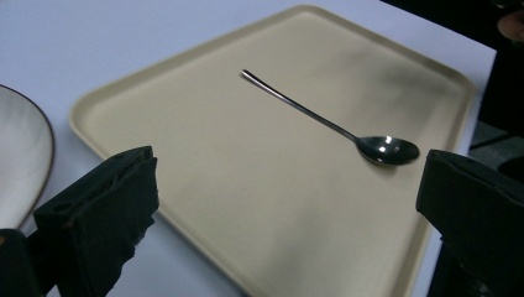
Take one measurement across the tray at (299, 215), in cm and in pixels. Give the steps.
Real size ≈ 26.9 cm
Edges: (127, 77), (417, 212)
Size in the image = √((417 − 127)² + (212 − 77)²) = 320 px
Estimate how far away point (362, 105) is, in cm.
28.5
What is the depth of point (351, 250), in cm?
17.7
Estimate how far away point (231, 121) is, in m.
0.24
